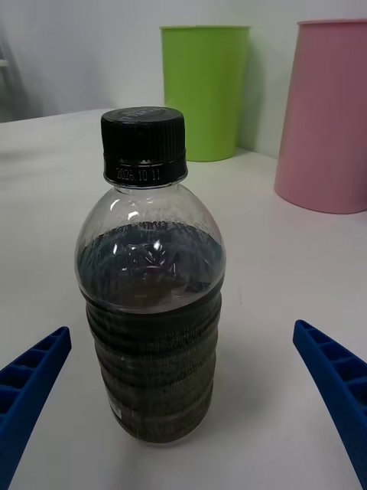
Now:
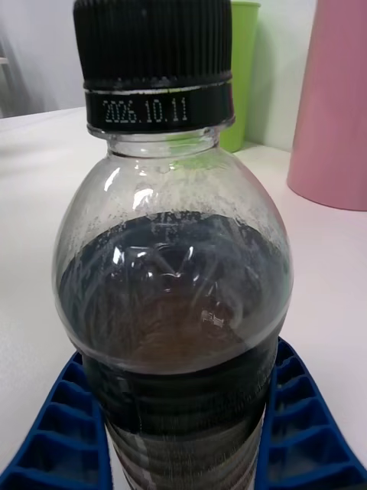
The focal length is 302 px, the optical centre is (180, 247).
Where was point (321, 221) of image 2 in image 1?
[301, 223]
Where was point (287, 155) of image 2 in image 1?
[275, 162]
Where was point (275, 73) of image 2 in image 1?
[264, 87]
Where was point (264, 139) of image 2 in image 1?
[255, 146]
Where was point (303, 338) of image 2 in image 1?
[279, 318]
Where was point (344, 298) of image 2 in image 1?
[315, 287]
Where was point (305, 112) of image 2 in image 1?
[288, 127]
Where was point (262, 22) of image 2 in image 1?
[253, 41]
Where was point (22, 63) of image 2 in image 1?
[21, 65]
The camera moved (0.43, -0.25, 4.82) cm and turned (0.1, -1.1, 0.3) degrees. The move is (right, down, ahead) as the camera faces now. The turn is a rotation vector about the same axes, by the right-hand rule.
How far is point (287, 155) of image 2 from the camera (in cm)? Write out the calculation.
Match in image 1: (275, 162)
Lens distortion: small
With the camera's turn undone = (275, 162) rotated by (-0.1, 1.1, -0.3) degrees = (281, 162)
Disparity in y = 162 − 155 = 7 px, too small to triangulate
Estimated depth ≈ 54.3 cm
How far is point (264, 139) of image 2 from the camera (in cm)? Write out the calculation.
Match in image 1: (255, 146)
Lens distortion: small
With the camera's turn undone = (255, 146) rotated by (-0.1, 1.1, -0.3) degrees = (261, 146)
Disparity in y = 146 − 139 = 7 px, too small to triangulate
Estimated depth ≈ 59.7 cm
